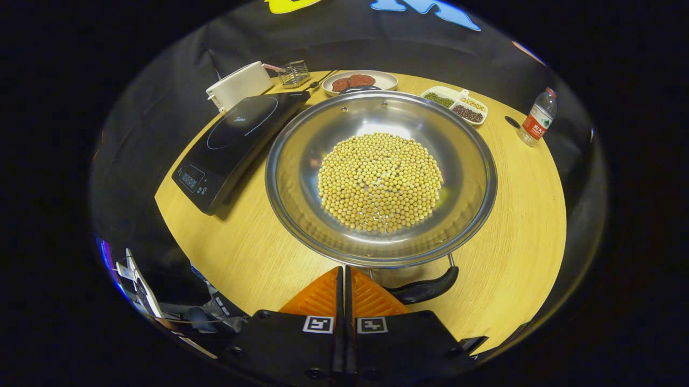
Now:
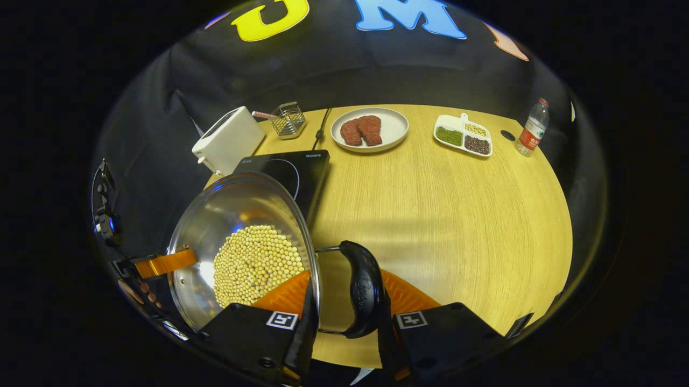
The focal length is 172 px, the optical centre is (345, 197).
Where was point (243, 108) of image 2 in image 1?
[258, 62]
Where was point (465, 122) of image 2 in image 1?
[464, 96]
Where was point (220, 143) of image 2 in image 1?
[229, 85]
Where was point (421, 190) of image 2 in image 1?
hidden
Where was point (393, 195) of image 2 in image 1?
hidden
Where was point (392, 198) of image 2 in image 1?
hidden
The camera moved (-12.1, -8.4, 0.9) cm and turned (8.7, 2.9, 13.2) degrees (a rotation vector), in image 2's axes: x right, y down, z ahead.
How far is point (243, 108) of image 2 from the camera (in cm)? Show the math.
Same point in image 1: (258, 62)
Lens distortion: too large to triangulate
Depth by eye ≈ 41.7 cm
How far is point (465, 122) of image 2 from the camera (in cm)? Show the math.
Same point in image 1: (464, 96)
Lens distortion: too large to triangulate
Depth by eye ≈ 37.1 cm
